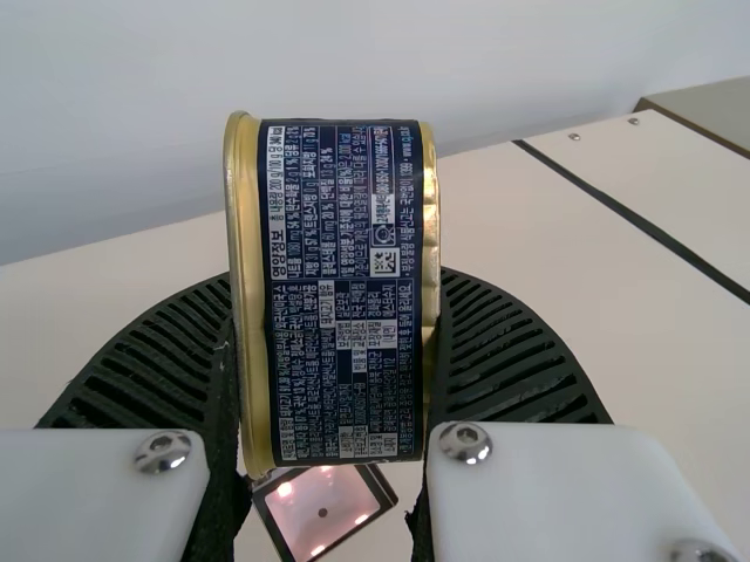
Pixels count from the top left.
Based on the photo, the length of the can seen at (334, 199) is estimated at 3.2 inches.
The can seen at (334, 199) measures 1.8 inches across.
